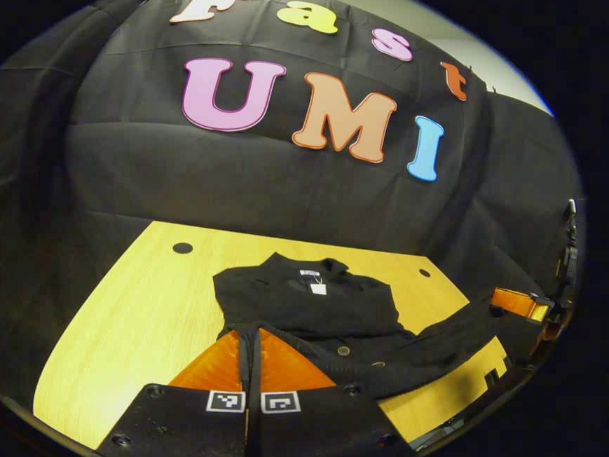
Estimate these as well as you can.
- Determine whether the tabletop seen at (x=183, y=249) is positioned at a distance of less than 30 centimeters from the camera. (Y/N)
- N
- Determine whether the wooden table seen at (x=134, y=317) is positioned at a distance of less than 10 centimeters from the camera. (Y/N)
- N
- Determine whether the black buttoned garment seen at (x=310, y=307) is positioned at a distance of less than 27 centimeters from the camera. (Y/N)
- N
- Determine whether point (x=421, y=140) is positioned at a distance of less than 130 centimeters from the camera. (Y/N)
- Y
